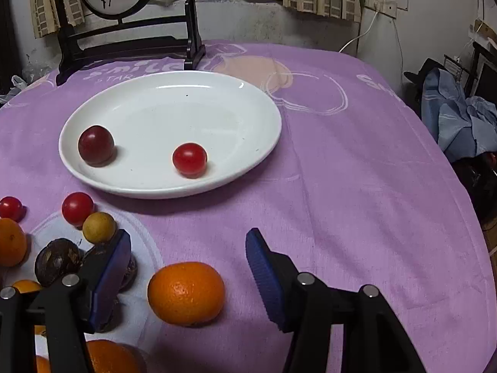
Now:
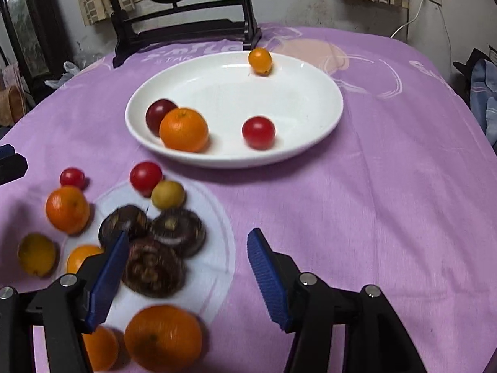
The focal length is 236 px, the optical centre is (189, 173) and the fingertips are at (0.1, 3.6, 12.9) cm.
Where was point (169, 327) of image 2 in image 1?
[105, 363]
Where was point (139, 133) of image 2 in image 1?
[71, 162]
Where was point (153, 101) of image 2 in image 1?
[85, 128]
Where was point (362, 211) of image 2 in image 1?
[300, 237]
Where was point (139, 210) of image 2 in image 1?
[70, 244]
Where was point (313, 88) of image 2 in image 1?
[251, 109]
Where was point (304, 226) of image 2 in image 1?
[237, 256]
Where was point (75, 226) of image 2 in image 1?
[13, 259]
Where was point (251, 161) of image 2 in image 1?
[182, 191]
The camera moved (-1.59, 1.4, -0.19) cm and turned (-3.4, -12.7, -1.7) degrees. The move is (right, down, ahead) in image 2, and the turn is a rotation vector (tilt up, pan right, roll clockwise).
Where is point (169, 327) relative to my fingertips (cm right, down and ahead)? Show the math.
Match in image 1: (105, 363)
Lens distortion: too large to triangulate
Estimated depth ~ 10.4 cm
Right of the camera ~ -1.1 cm
Down from the camera ~ 8.0 cm
From the fingertips = (right, down, depth) - fingertips = (-1.1, 8.0, 10.4) - (0.1, 3.6, 12.9) = (-1.2, 4.4, -2.5) cm
Would the fingertips close on that exact spot? no
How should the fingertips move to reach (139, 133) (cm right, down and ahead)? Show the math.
Match in image 1: (71, 162)
Lens distortion: large, but it has little effect on this depth
With the camera's turn undone = (71, 162) rotated by (3.4, 12.7, 1.7) degrees = (131, 147)
Shift in y = 147 - 133 = 14 px
Pixels from centre = 147 - 173 = -26 px
Depth = (focal length * move down - pixels from centre * move ahead) / shift = (236 * 1.4 - (-26) * (-0.19)) / 14 = (330.4 - 4.94) / 14 = 325.46 / 14 = 23.2 cm
Right of the camera ~ -5.1 cm
Down from the camera ~ -4.1 cm
From the fingertips = (right, down, depth) - fingertips = (-5.1, -4.1, 23.2) - (0.1, 3.6, 12.9) = (-5.2, -7.7, 10.3) cm
Would the fingertips close on that exact spot? no
